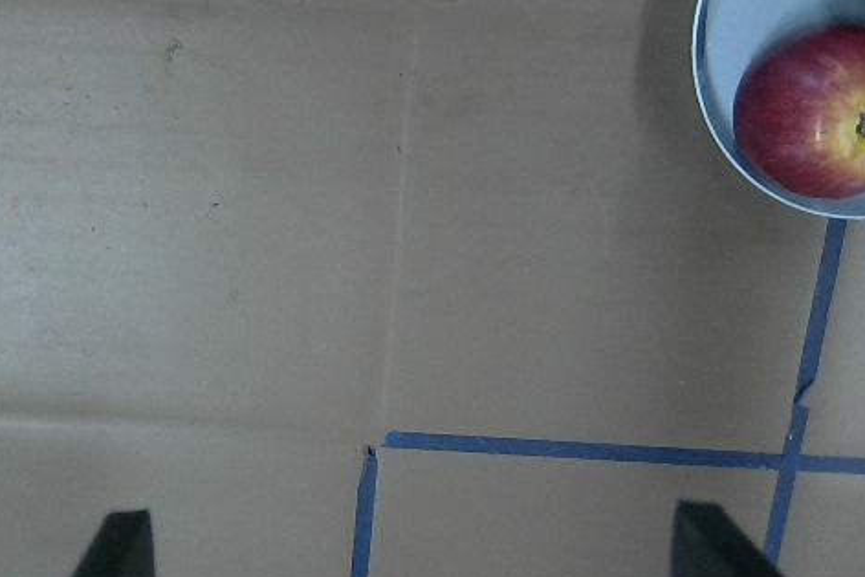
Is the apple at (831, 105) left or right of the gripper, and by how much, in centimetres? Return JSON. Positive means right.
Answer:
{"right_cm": 19.7}
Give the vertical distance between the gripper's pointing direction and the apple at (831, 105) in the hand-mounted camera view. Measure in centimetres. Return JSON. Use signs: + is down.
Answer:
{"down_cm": -8.8}
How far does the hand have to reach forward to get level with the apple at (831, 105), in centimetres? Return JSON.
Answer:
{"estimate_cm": 21.2}
